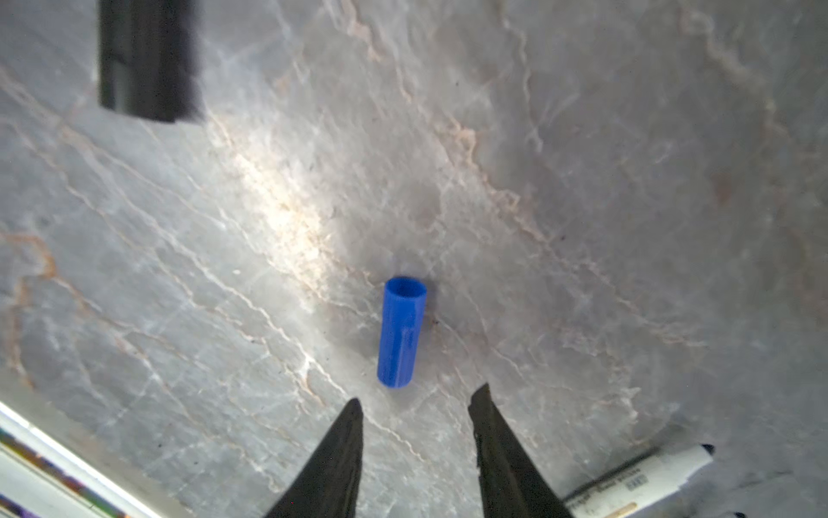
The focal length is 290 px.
Moving the blue cap at x=403, y=303 horizontally to reach the white pen at x=642, y=484: right or left? -> right
Moving the blue cap at x=403, y=303 toward the white pen at x=642, y=484: up or down, as seen in the picture? -> down
Compared with the blue cap at x=403, y=303, is the white pen at x=642, y=484 farther from the camera or closer to it? -> farther
